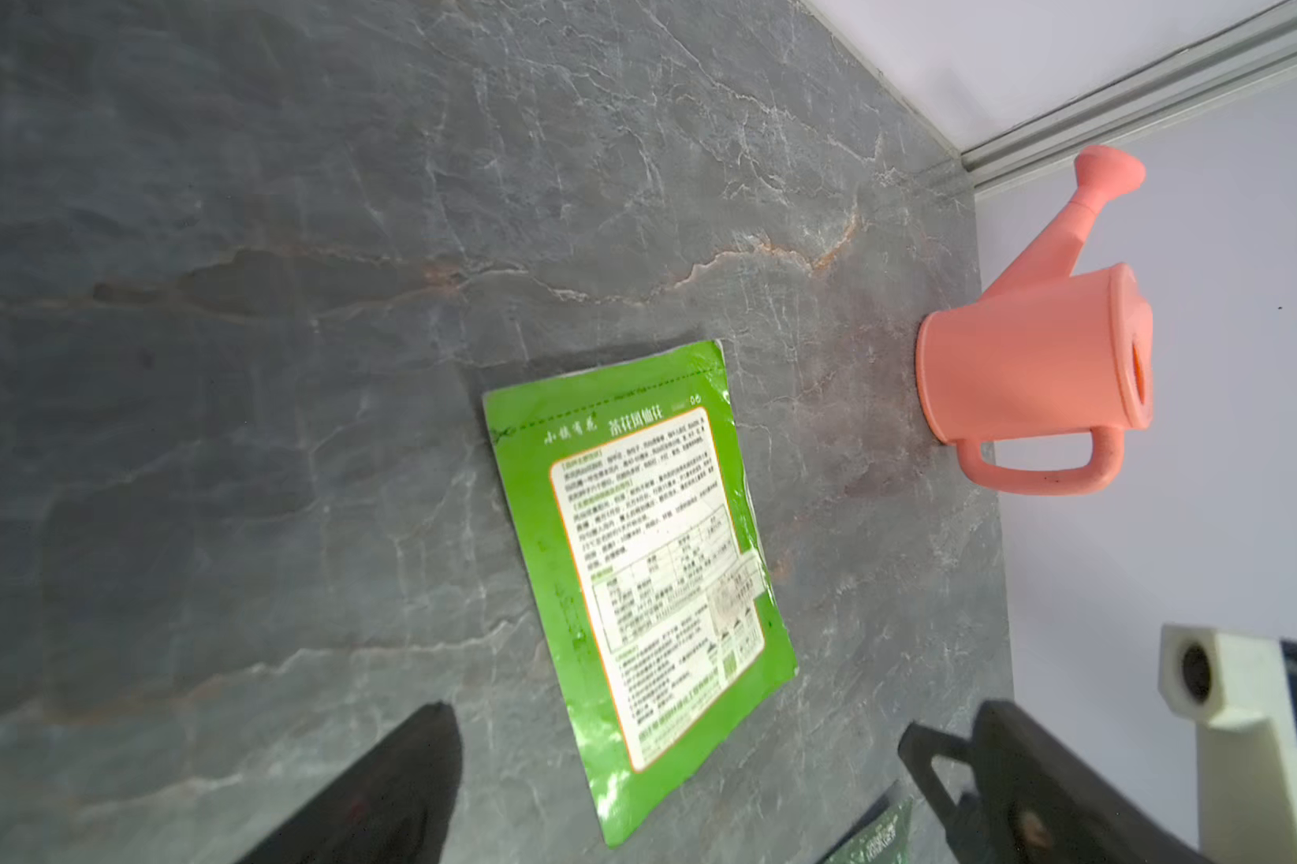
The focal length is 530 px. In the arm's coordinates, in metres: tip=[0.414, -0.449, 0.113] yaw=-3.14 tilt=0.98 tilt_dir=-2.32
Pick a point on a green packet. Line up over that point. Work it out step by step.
Green packet: at (616, 448)
Spot straight below the gripper: (488, 656)
Gap right in the image: about 0.040 m
Gap up in the image: about 0.063 m
Image right, in the arm's axes = (cos(yaw), sin(yaw)) = (cos(-3.14), sin(-3.14)) = (-1.000, -0.002)
Image up, in the arm's axes = (-sin(yaw), cos(yaw)) = (0.002, -1.000)
Move = gap right * image right + gap up * image up = 0.040 * (-1.000, -0.002) + 0.063 * (0.002, -1.000) = (-0.040, -0.063) m
New position = tip + move = (0.414, -0.449) + (-0.040, -0.063) = (0.374, -0.512) m
Length of the move = sqrt((-0.040)^2 + (-0.063)^2) = 0.075 m
Lined up before moving (within 0.02 m)? 0.075 >= 0.02, so no
